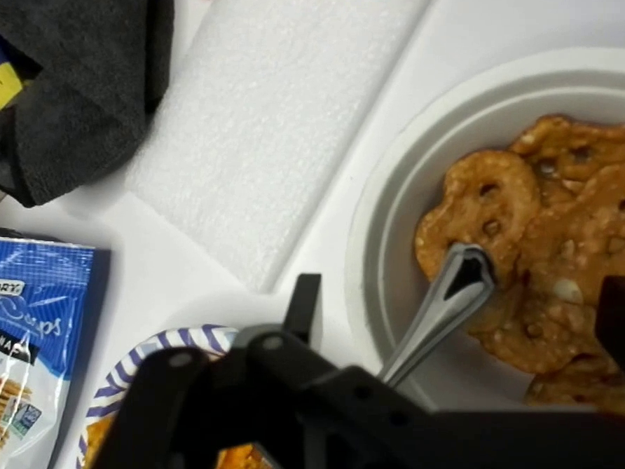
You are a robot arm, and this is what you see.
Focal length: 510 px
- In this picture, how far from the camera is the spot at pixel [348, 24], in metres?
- approx. 0.263 m
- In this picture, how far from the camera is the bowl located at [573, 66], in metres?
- approx. 0.167 m
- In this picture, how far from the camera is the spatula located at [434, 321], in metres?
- approx. 0.165 m
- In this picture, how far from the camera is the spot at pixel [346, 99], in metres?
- approx. 0.261 m
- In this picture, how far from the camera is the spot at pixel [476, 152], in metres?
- approx. 0.202 m
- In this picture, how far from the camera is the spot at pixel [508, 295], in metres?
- approx. 0.198 m
